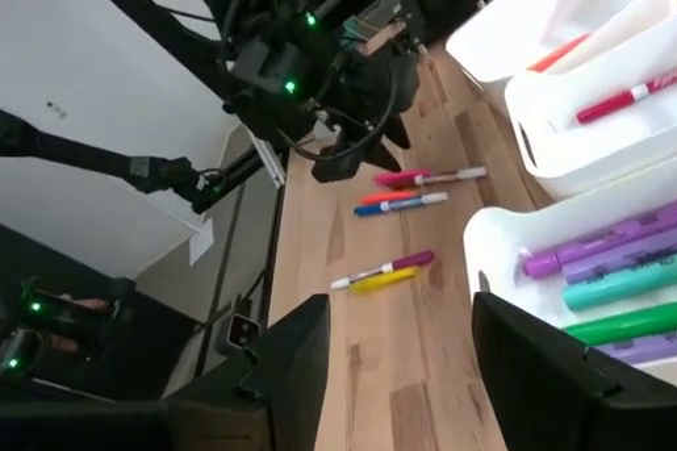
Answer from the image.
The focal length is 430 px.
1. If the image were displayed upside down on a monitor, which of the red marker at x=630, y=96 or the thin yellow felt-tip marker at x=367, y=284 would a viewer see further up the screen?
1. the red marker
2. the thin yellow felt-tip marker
2
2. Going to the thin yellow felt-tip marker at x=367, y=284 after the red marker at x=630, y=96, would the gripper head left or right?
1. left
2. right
1
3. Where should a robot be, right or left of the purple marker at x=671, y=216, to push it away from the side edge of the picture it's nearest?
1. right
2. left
1
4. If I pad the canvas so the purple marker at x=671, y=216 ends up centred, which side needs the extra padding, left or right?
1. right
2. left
1
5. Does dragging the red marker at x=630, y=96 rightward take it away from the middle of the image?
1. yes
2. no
1
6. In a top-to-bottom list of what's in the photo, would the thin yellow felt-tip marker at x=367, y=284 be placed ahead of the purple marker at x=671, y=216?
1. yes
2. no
2
